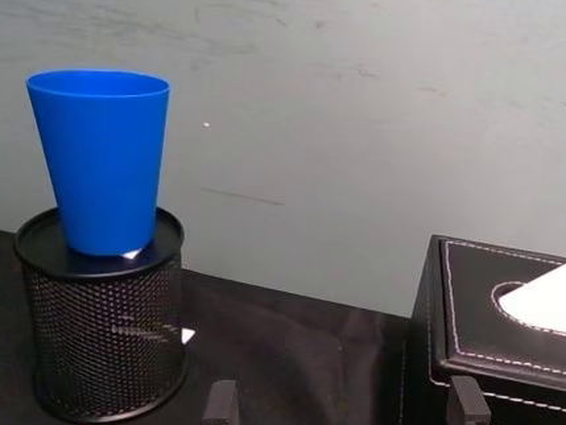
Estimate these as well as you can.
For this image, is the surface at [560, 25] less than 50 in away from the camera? yes
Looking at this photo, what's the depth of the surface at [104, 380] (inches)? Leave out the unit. 10.6
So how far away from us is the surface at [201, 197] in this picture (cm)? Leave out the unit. 71.5
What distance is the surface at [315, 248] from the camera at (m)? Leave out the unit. 0.698
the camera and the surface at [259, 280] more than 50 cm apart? yes
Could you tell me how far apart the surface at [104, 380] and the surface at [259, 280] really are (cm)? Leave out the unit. 48.0
